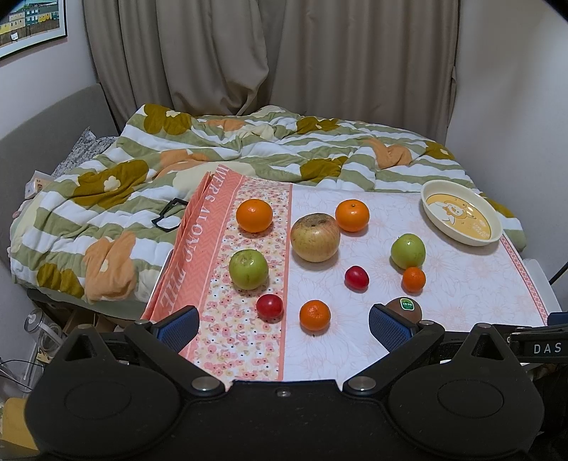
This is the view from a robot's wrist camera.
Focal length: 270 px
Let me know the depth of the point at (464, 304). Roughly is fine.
0.33 m
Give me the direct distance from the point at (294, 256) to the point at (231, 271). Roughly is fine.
0.11 m
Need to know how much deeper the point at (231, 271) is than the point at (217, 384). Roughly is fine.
0.28 m
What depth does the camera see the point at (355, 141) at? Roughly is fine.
1.10 m
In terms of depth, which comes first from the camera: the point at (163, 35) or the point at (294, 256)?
The point at (294, 256)
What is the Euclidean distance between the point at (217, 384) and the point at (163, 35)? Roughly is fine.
1.62 m
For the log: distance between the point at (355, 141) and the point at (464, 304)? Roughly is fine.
0.95 m
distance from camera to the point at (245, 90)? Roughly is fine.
1.25 m
